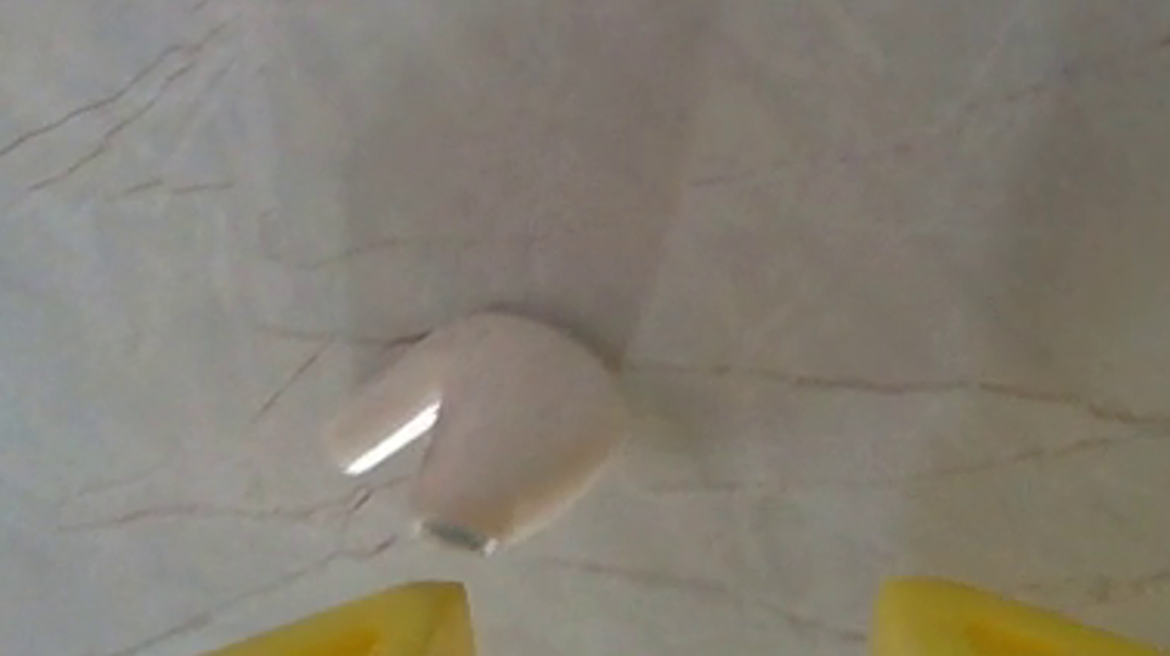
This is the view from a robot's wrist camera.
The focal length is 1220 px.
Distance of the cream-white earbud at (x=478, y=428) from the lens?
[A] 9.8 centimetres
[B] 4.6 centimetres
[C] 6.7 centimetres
[A] 9.8 centimetres
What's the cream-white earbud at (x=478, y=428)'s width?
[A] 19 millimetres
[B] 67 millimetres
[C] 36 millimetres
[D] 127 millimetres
[A] 19 millimetres
